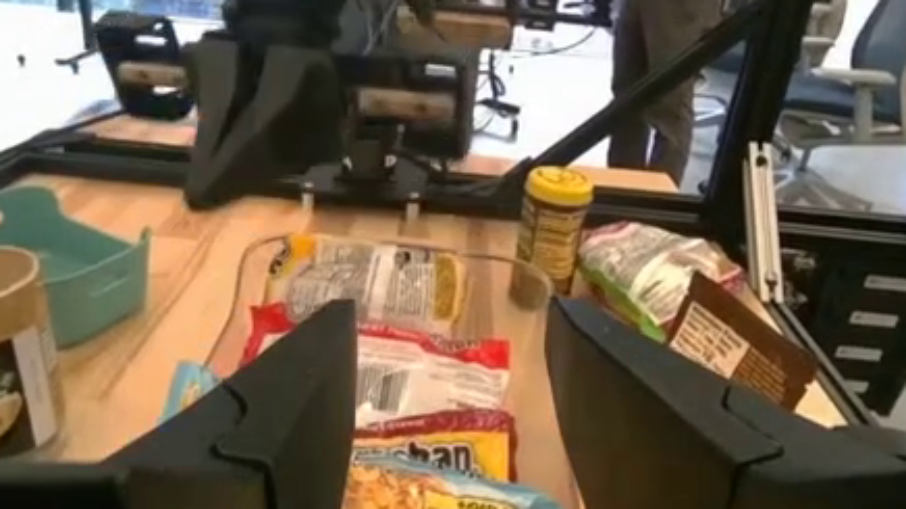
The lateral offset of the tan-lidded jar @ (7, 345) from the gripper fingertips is 202 mm left.
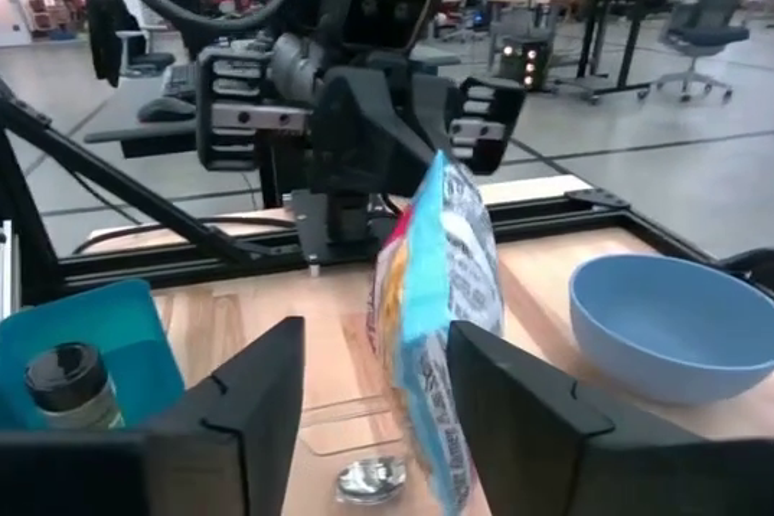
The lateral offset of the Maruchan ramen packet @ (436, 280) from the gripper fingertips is 18 mm right.
